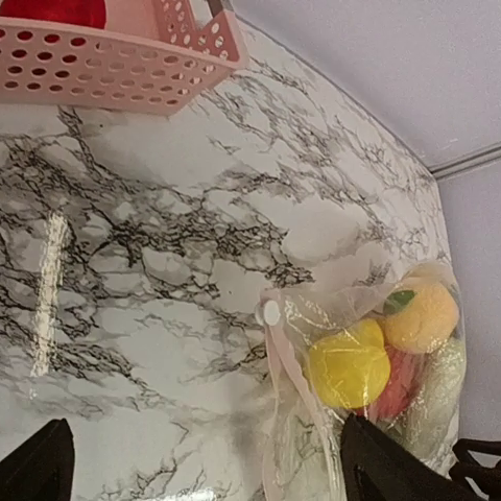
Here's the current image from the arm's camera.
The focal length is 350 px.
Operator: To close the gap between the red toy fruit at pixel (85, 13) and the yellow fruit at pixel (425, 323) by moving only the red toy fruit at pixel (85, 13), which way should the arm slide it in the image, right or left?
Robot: right
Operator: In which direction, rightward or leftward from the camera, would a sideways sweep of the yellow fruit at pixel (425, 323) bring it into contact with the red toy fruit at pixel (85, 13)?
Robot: leftward
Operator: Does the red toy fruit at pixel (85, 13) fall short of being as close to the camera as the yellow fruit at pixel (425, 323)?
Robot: no
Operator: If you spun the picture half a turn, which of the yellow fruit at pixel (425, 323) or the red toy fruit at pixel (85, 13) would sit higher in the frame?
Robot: the yellow fruit
